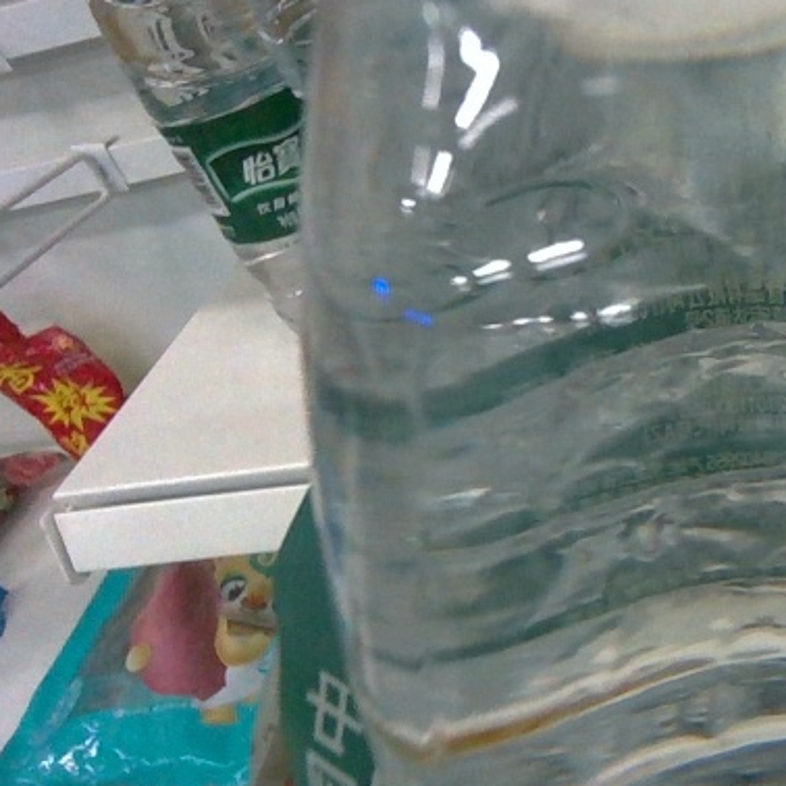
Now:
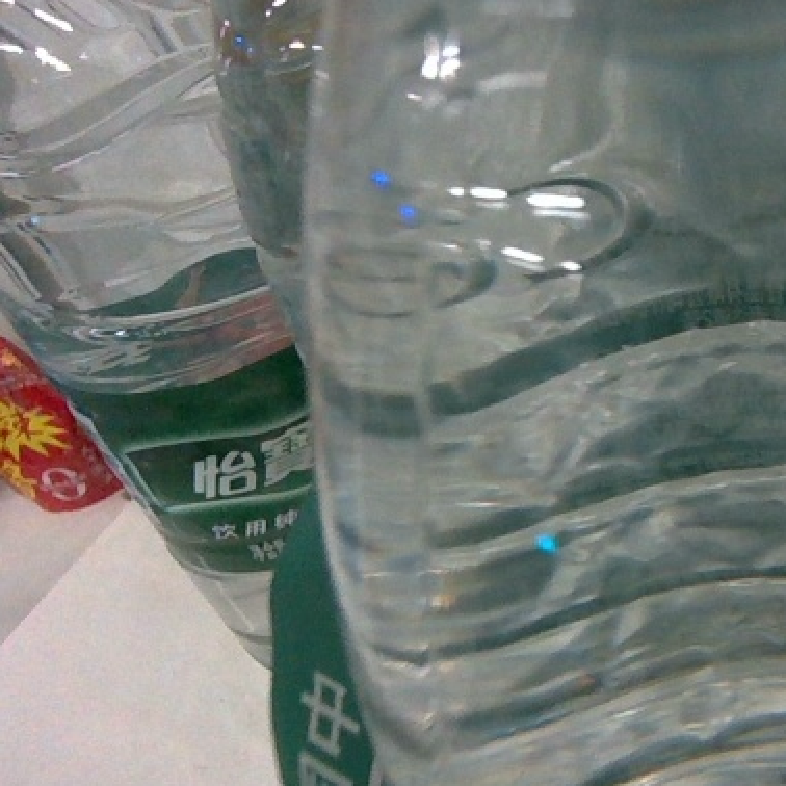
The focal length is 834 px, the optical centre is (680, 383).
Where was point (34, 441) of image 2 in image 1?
[92, 412]
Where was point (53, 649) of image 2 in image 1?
[175, 379]
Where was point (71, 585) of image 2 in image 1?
[175, 354]
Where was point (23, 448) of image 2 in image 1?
[85, 419]
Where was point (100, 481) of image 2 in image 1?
hidden
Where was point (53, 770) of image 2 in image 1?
[196, 414]
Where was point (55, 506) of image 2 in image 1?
hidden
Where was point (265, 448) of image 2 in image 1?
[275, 147]
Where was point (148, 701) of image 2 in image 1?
[239, 379]
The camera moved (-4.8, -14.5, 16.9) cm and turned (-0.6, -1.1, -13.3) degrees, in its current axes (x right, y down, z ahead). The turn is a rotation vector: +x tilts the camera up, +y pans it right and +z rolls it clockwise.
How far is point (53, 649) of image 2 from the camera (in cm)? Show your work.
In image 1: (175, 379)
Lens distortion: small
With the camera's turn undone = (175, 379) rotated by (0.6, 1.1, 13.3) degrees = (211, 257)
Shift in y = 257 − 649 = -392 px
Pixels from centre = 257 − 383 = -126 px
Depth = (focal length × move down − pixels from centre × move ahead) / shift = (834 × (-14.5) − (-126) × 16.9) / (-392) = (-12093 − (-2129.4)) / (-392) = -9963.6 / (-392) = 25.4 cm
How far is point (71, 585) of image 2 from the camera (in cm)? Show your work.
In image 1: (175, 354)
Lens distortion: small
With the camera's turn undone = (175, 354) rotated by (0.6, 1.1, 13.3) degrees = (217, 233)
Shift in y = 233 − 585 = -352 px
Pixels from centre = 233 − 383 = -150 px
Depth = (focal length × move down − pixels from centre × move ahead) / shift = (834 × (-14.5) − (-150) × 16.9) / (-352) = (-12093 − (-2535)) / (-352) = -9558 / (-352) = 27.2 cm
